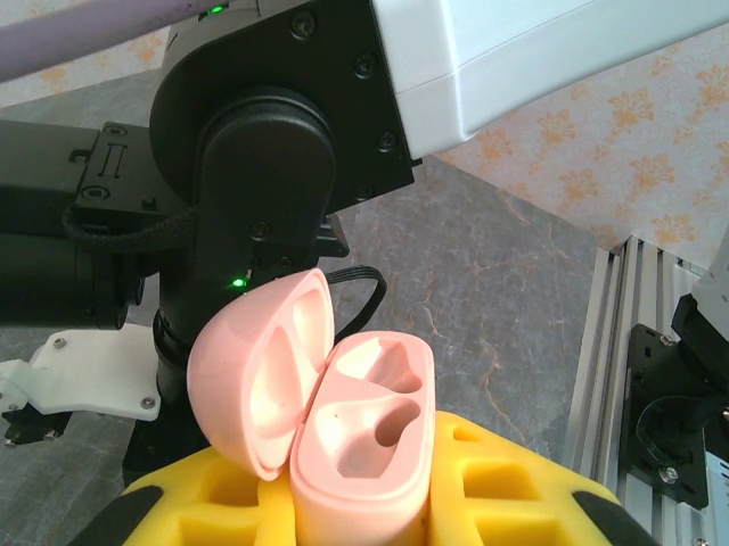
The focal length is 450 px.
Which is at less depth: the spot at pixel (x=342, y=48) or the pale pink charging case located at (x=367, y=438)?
The pale pink charging case located at (x=367, y=438)

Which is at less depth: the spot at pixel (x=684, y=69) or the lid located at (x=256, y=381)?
The lid located at (x=256, y=381)

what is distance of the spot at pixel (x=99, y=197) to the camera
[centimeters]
13.4 cm

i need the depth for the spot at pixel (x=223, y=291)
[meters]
0.151 m

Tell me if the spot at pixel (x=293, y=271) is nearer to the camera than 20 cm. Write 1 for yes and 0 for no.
1

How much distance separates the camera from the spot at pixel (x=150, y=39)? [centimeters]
65.7 cm

